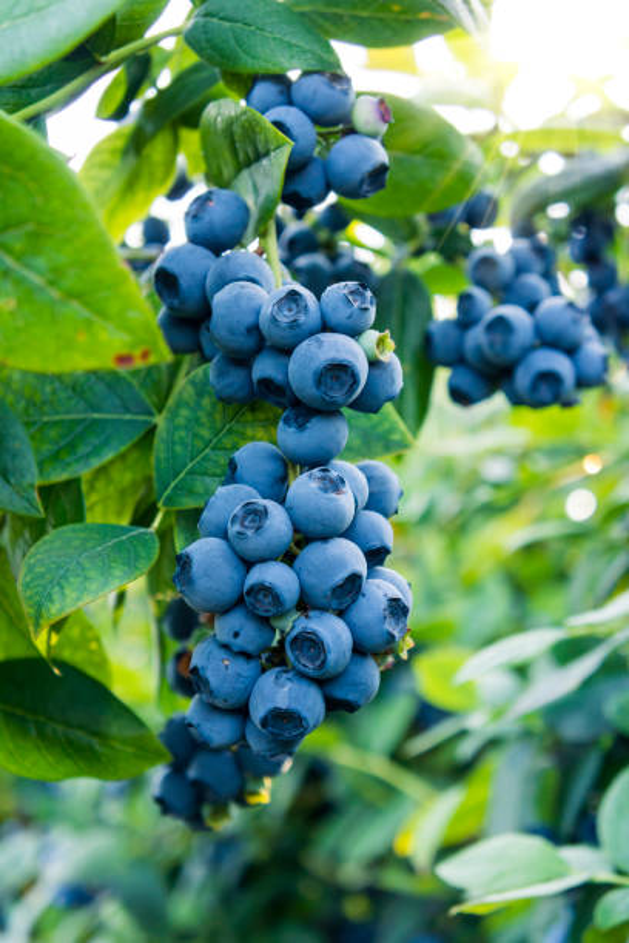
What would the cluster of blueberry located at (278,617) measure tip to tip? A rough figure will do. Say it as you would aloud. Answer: three inches
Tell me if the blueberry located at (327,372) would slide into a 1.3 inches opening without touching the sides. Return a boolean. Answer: true
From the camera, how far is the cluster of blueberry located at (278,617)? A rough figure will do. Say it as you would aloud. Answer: eleven inches
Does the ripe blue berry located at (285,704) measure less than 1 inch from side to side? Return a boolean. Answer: true
